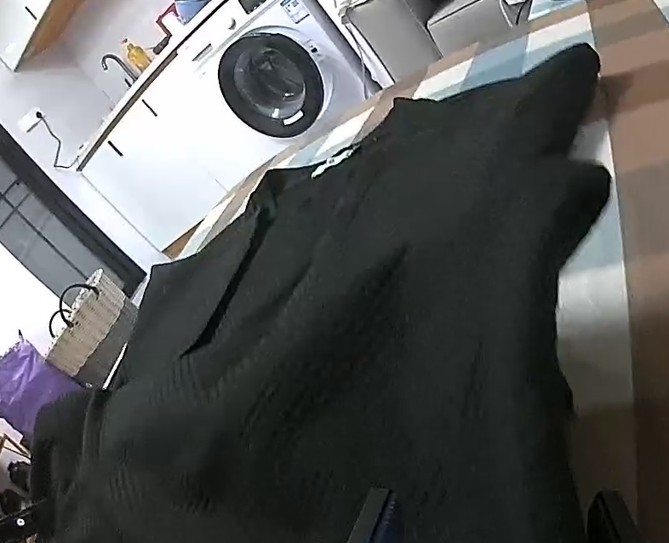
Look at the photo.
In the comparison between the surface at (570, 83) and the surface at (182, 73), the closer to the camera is the surface at (570, 83).
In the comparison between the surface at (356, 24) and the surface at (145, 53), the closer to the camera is the surface at (356, 24).
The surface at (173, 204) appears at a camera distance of 2.94 metres.
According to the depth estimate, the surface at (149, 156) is 2.74 metres from the camera.
